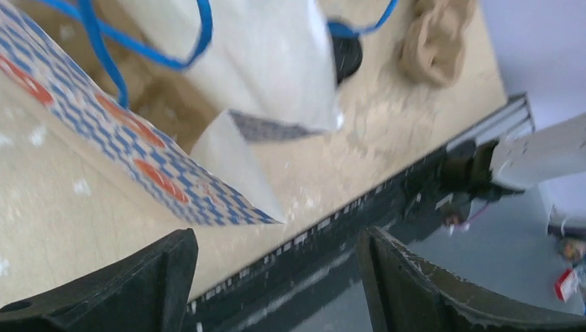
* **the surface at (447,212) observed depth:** 638 mm
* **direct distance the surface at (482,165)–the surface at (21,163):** 587 mm
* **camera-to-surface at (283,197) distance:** 514 mm
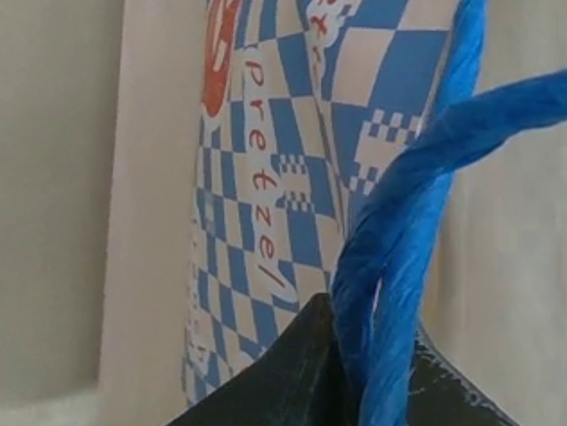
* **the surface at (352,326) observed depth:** 100 mm
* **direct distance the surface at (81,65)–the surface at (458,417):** 351 mm
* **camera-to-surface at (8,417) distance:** 379 mm
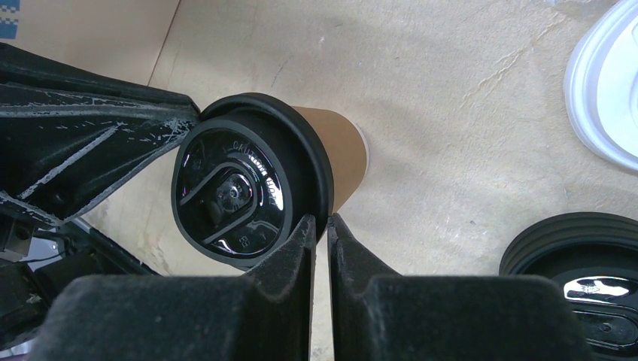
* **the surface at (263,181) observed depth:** 142 mm
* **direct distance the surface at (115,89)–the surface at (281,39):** 127 mm
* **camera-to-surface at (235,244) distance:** 156 mm
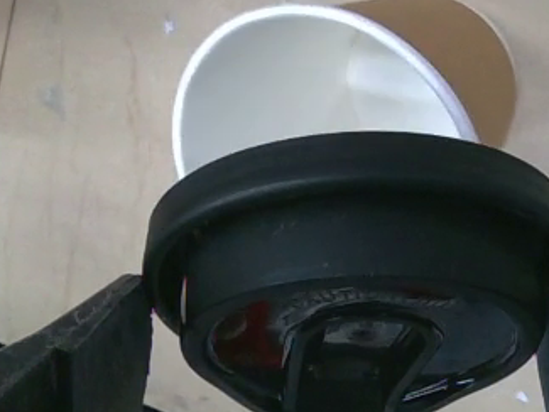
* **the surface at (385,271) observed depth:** 115 mm
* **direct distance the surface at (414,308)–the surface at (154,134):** 230 mm
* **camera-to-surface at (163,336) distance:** 400 mm
